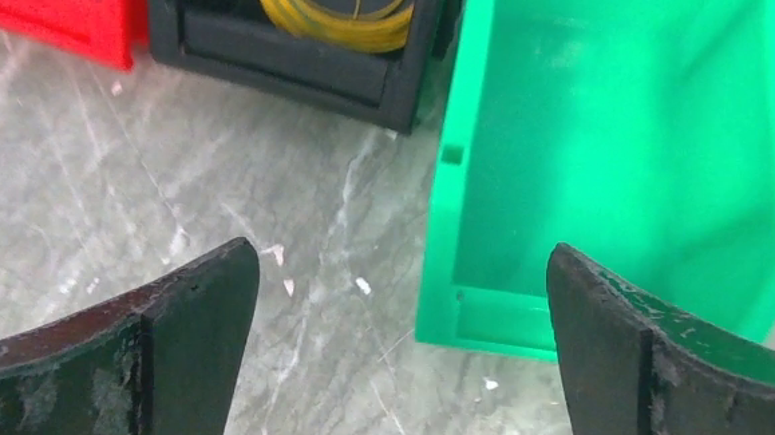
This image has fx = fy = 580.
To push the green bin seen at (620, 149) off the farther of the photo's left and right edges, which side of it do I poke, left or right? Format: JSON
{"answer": "right"}
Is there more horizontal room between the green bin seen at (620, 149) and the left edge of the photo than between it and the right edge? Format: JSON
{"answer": "yes"}
